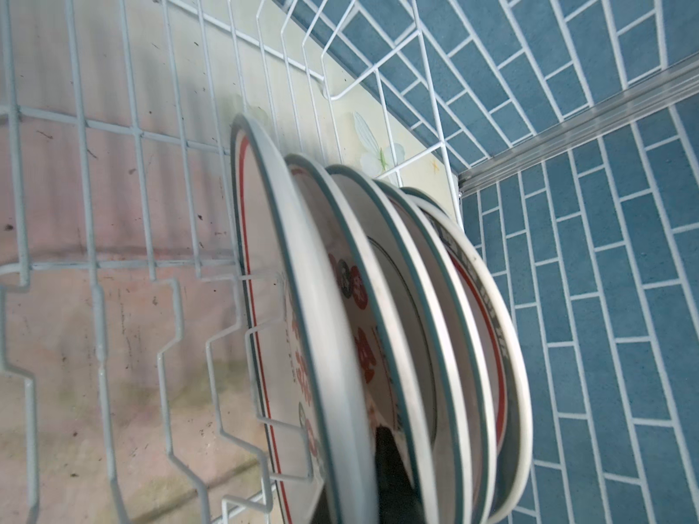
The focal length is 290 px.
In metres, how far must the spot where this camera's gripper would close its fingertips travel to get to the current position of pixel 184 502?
0.162

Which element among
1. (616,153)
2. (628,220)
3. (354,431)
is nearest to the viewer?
(354,431)

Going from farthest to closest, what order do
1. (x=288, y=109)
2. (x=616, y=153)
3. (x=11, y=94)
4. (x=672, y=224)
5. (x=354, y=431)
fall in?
(x=616, y=153), (x=672, y=224), (x=288, y=109), (x=11, y=94), (x=354, y=431)

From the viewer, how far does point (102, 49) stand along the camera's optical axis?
0.703 ft

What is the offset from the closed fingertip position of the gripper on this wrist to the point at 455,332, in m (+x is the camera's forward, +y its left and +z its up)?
(0.005, -0.033, 0.032)

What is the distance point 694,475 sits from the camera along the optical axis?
0.295 meters

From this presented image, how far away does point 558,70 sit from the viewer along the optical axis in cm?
41.4

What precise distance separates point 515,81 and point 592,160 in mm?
179

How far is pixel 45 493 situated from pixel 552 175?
0.669m

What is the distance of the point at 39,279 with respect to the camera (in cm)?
16.7

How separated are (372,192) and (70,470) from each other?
20.4cm

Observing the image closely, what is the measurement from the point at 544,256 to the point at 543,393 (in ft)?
0.673

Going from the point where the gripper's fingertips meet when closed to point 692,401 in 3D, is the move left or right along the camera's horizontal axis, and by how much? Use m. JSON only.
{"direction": "right", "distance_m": 0.389}

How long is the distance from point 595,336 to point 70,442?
1.800 ft

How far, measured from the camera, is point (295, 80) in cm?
33.4

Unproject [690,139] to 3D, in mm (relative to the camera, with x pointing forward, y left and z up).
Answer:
(383, -457, 155)

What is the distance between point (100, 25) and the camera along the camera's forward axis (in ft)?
0.714

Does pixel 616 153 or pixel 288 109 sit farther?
pixel 616 153

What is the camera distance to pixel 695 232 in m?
0.352

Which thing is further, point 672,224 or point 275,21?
point 672,224

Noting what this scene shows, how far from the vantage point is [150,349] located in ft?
0.624

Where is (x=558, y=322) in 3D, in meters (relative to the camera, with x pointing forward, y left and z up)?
(0.437, -0.322, -0.087)

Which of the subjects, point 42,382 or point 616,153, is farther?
point 616,153

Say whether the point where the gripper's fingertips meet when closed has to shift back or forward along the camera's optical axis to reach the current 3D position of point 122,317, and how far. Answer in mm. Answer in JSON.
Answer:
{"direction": "forward", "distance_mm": 93}

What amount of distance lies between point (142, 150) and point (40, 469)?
0.596 feet

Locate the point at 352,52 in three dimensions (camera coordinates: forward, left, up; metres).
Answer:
(0.413, -0.005, 0.266)

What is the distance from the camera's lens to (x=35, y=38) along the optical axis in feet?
0.631
